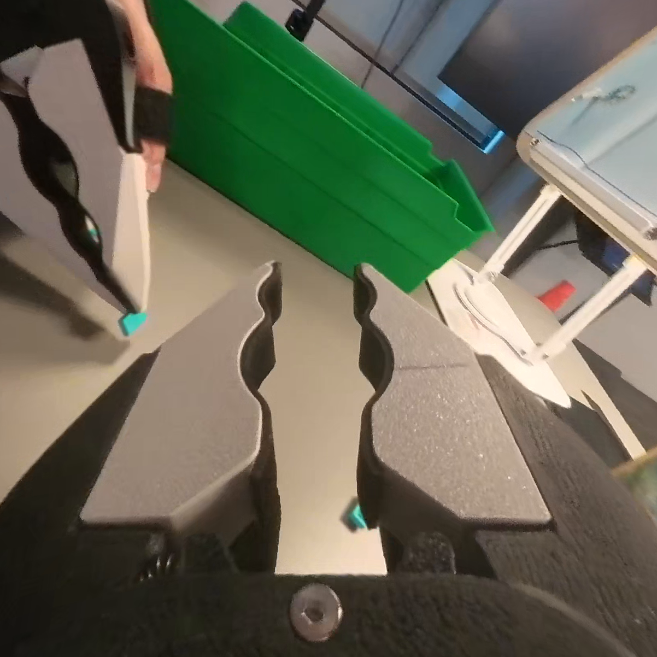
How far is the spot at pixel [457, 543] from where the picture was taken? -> 6.6cm.
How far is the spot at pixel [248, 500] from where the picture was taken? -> 7.3cm.
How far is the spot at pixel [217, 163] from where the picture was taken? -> 32.4cm.
